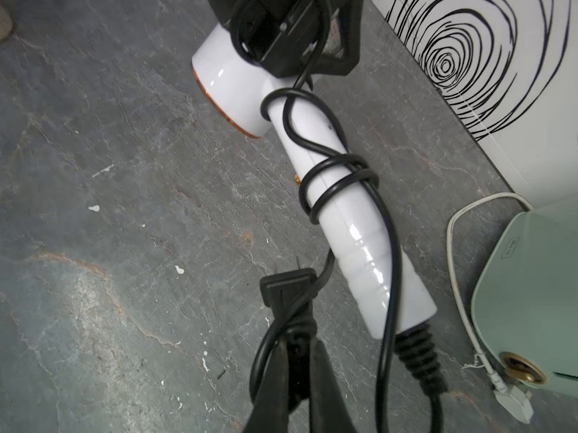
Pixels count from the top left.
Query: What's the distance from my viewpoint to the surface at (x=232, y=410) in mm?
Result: 253 mm
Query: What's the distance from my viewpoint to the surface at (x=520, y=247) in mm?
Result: 308 mm
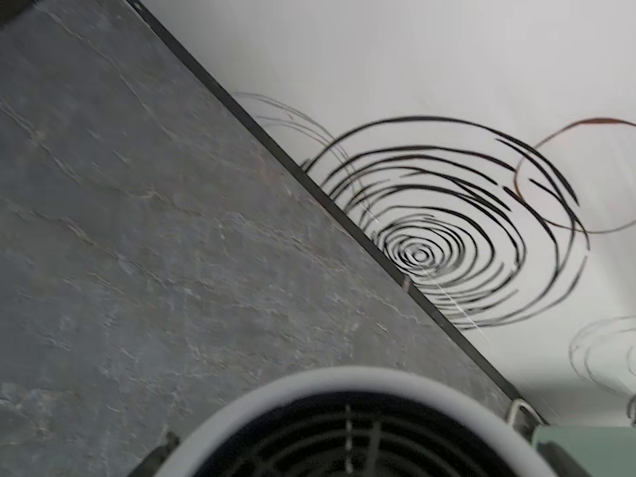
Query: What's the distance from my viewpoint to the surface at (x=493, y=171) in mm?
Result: 380 mm
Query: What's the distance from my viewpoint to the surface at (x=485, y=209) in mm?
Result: 416 mm
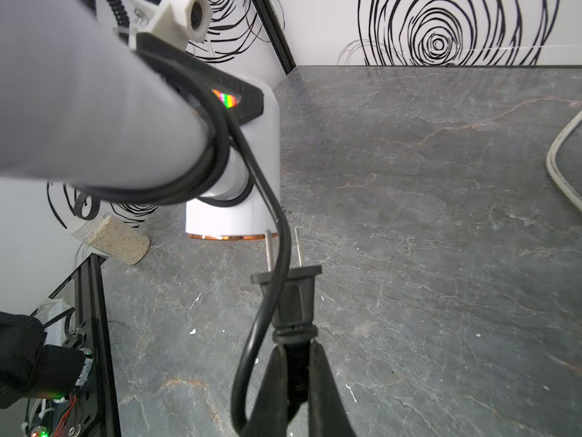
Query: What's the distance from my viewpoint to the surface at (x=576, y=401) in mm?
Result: 167 mm
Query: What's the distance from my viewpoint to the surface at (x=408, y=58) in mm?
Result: 486 mm
